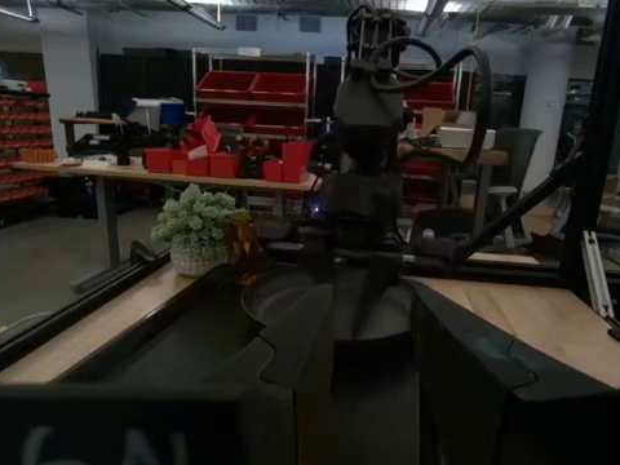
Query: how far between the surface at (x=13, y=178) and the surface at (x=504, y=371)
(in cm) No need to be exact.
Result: 517 cm
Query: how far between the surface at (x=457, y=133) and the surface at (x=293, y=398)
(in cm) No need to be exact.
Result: 243 cm
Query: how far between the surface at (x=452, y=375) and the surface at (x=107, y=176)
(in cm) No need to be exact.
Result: 287 cm
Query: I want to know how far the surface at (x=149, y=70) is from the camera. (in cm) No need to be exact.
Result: 512 cm
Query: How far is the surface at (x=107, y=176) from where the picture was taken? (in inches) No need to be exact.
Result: 104 in
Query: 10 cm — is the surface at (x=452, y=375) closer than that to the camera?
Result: yes
